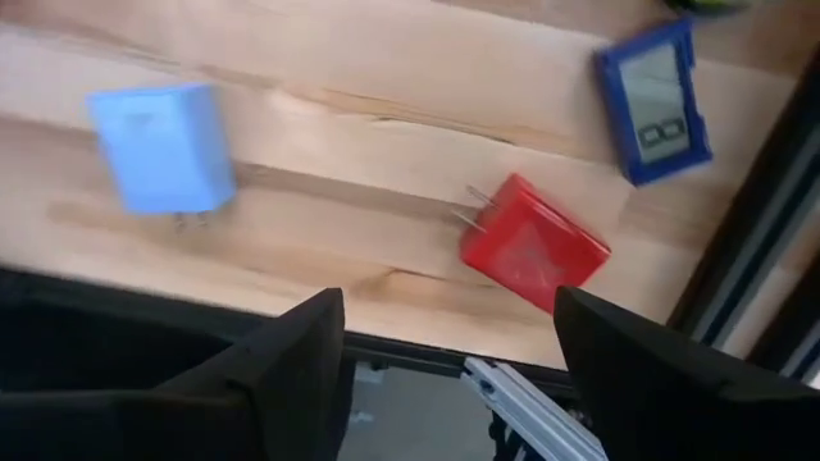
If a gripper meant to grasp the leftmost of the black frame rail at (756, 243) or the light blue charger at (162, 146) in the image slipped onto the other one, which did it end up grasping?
the black frame rail
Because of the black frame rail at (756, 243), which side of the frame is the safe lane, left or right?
left
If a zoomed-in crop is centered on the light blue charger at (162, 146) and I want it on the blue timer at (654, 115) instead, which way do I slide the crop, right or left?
right
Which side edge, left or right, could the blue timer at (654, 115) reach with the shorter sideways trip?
right
